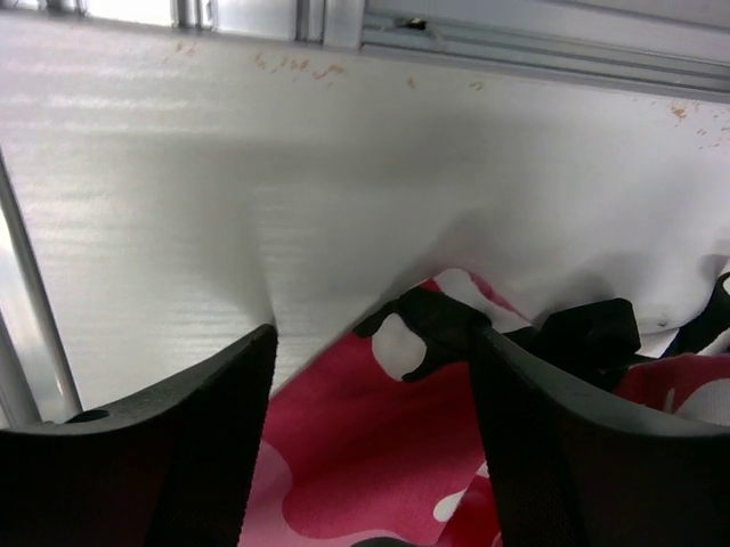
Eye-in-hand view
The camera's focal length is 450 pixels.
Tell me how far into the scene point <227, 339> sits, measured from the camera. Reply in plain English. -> I'd estimate 149mm.
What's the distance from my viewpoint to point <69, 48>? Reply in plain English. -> 98mm.
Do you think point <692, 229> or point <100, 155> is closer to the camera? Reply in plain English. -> Point <100, 155>, I think.
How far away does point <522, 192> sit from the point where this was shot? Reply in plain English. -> Roughly 141mm from the viewpoint.
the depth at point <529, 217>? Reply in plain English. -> Depth: 147mm.
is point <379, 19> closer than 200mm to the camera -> yes
